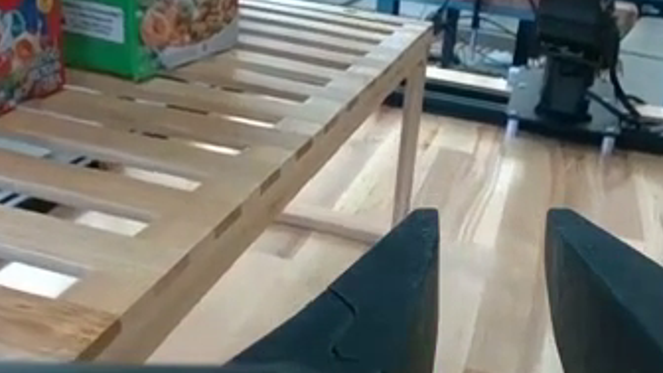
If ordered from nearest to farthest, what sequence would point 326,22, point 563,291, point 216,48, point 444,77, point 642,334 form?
point 642,334 → point 563,291 → point 216,48 → point 326,22 → point 444,77

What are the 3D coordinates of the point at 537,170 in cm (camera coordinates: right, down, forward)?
(20.4, -1.5, 61.0)

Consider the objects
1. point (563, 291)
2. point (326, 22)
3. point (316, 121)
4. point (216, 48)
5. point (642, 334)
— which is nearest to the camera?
point (642, 334)

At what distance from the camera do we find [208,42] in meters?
0.305

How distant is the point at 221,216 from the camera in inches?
7.17

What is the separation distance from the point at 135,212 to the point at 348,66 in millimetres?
163

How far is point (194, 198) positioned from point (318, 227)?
31.7 cm

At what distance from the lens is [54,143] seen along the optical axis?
21.3 cm

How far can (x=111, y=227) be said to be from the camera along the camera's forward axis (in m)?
0.180

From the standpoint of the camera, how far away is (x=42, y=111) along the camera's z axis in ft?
0.774

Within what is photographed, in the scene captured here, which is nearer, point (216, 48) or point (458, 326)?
point (216, 48)

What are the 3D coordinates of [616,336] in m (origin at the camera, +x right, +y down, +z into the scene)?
(0.033, 0.018, 0.072)

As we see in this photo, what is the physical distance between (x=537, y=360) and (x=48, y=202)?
29.2 cm

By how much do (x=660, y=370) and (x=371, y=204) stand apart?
0.474 meters

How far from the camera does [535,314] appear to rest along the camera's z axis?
1.365 ft

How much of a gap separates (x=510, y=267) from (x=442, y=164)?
17.3 cm

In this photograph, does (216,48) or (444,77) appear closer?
(216,48)

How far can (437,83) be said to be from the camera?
0.778 meters

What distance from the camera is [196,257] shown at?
17.0 centimetres

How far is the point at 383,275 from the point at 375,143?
570 millimetres

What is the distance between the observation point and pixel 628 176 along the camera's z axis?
0.610 meters

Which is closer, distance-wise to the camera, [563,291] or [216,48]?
[563,291]

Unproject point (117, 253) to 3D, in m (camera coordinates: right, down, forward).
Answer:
(-0.049, 0.015, 0.162)
